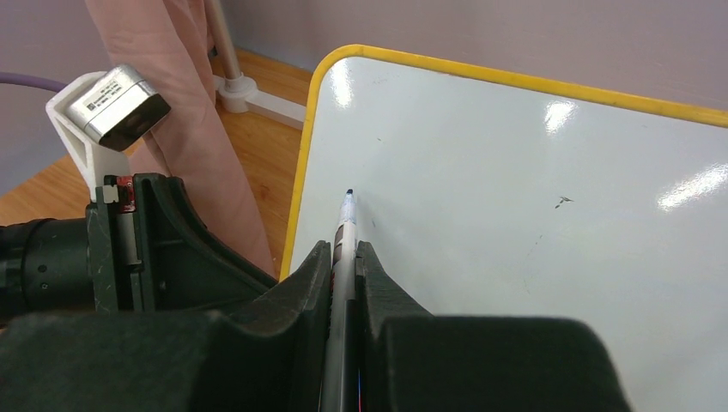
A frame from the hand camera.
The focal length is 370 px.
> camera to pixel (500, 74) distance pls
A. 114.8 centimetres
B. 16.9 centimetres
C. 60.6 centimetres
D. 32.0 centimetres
B
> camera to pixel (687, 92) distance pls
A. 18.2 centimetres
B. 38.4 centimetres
B
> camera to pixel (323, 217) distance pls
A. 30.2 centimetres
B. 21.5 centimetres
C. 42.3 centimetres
B
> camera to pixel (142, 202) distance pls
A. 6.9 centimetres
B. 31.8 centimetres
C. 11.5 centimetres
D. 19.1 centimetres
D
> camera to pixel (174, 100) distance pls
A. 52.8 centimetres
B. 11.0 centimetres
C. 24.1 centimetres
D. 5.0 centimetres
C
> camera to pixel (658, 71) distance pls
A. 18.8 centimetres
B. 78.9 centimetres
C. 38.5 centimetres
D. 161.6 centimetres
C
